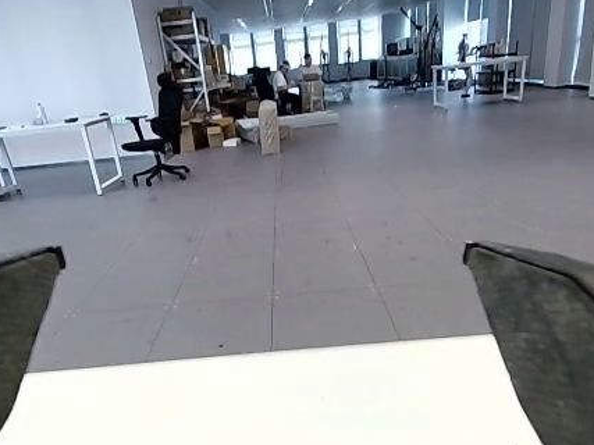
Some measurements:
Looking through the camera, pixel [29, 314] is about 83 mm away.
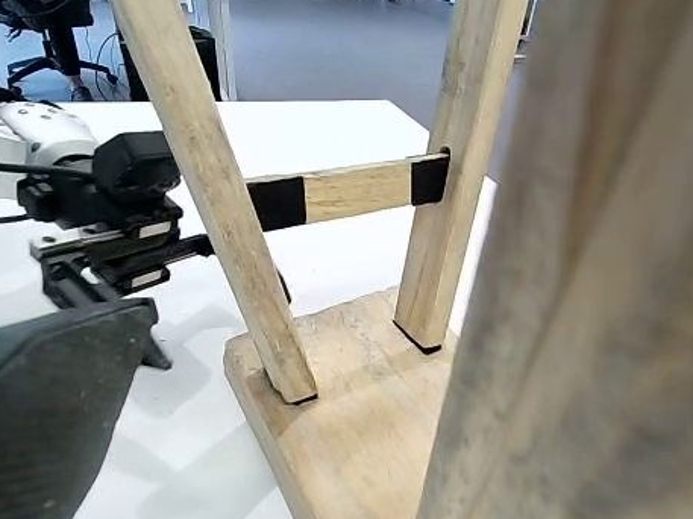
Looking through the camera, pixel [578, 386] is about 77 mm away.
